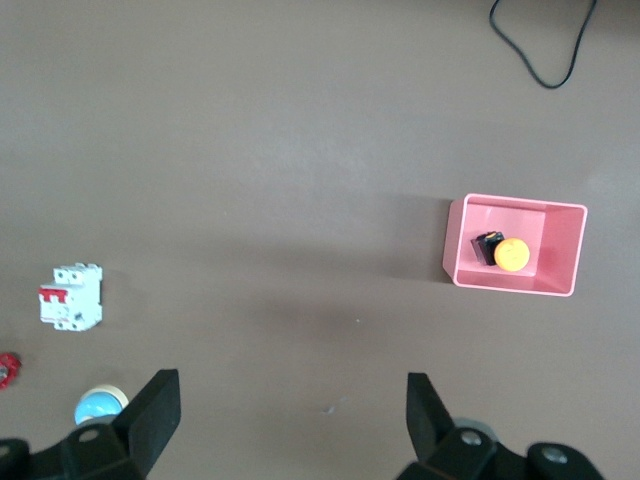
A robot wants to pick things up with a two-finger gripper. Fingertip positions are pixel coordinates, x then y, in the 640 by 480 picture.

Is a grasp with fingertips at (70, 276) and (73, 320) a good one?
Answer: No

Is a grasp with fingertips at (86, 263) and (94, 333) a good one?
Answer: No

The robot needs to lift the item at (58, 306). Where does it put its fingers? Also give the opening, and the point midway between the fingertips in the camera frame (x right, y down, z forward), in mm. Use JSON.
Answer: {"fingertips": [[71, 331], [72, 264]], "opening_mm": 86, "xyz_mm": [-313, 71, 480]}

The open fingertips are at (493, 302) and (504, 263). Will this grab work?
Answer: No

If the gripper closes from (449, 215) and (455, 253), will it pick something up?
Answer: No

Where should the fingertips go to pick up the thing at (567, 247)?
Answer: [[511, 300], [519, 273]]

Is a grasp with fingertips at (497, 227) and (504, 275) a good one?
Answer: Yes

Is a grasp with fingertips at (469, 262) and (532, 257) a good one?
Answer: Yes

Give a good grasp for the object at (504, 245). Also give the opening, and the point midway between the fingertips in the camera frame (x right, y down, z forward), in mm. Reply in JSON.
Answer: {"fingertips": [[493, 274], [508, 228]], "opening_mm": 59, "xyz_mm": [217, 12, 467]}

